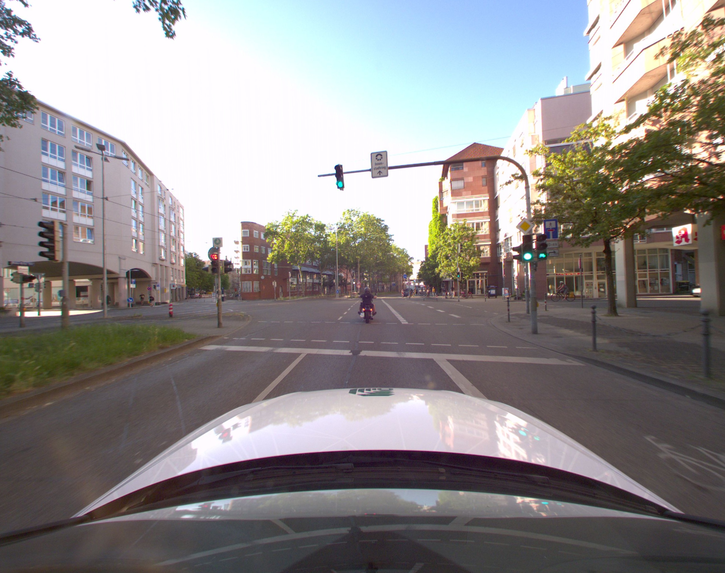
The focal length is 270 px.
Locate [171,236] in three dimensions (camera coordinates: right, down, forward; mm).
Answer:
(-36413, -8902, 50479)

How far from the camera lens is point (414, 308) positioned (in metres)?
19.5

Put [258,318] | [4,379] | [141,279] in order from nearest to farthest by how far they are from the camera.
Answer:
[4,379] → [258,318] → [141,279]

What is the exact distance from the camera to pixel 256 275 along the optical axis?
2463 inches

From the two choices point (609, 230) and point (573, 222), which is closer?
point (609, 230)

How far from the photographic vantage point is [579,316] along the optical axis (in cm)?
1196

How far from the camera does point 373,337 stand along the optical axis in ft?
27.4

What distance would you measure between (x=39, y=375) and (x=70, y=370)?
44 centimetres

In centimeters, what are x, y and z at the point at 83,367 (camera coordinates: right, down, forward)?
(-504, 145, 482)

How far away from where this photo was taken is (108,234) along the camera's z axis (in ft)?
106

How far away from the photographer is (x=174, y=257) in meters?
53.2

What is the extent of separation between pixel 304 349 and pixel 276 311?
13.4m

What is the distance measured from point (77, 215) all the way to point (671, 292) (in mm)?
66336

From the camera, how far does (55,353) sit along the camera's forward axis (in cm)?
506

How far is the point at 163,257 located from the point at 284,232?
2086 centimetres

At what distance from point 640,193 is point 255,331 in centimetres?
1230

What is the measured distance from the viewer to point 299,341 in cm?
793

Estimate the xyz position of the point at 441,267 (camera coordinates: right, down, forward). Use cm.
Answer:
(1003, -230, 3661)

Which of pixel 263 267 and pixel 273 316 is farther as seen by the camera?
pixel 263 267

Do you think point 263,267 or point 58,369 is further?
point 263,267

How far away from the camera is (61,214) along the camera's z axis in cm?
2830

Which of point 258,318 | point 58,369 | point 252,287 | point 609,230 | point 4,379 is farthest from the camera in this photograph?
point 252,287

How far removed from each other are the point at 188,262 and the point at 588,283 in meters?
81.1
